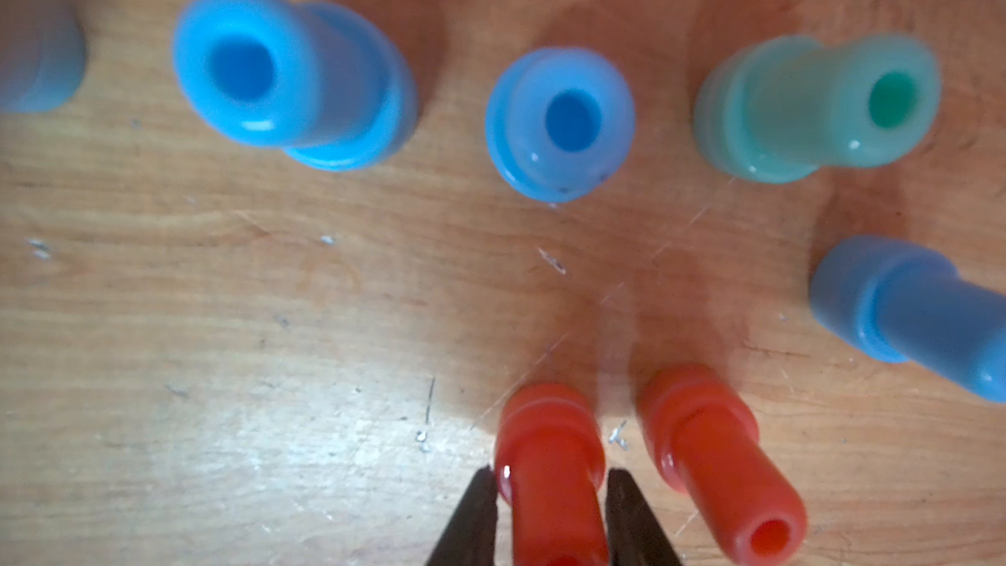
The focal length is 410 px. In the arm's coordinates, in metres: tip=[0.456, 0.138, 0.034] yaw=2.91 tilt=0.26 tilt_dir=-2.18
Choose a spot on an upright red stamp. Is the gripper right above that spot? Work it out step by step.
Upright red stamp: pixel (554, 540)
Going straight down, the gripper lands at: (556, 496)
Gap right in the picture ≈ -0.002 m
Gap up in the picture ≈ 0.009 m (as if seen from straight overhead; perspective puts the point's pixel below the landing spot)
Picture right, in the arm's axes = (cos(yaw), sin(yaw)) = (cos(2.91), sin(2.91)) = (-0.973, 0.230)
Picture up, in the arm's axes = (-sin(yaw), cos(yaw)) = (-0.230, -0.973)
Move = gap right · picture right + gap up · picture up = -0.002 · (-0.973, 0.230) + 0.009 · (-0.230, -0.973) = (0.000, -0.009) m
New position = tip + move = (0.456, 0.138) + (0.000, -0.009) = (0.456, 0.129) m
Length of the move = √(0.000² + (-0.009)²) = 0.009 m
Lined up (within 0.02 m)? 0.009 < 0.02, so yes
